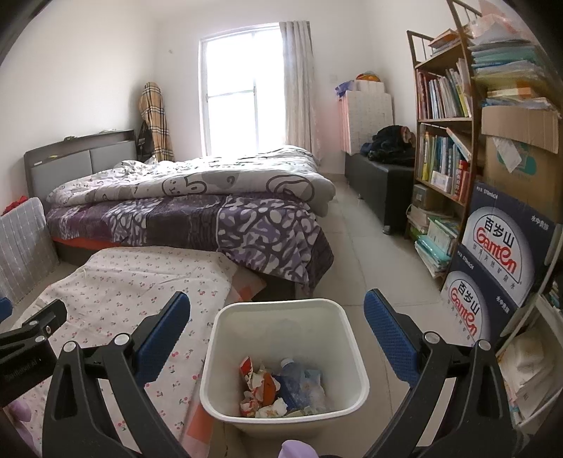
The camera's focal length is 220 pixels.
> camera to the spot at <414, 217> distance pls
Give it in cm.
96 centimeters
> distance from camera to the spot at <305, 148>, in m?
2.33 meters
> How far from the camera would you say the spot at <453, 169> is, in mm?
649 millimeters
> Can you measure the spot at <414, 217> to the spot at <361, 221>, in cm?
46 centimeters
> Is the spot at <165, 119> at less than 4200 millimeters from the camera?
yes
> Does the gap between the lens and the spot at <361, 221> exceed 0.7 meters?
yes
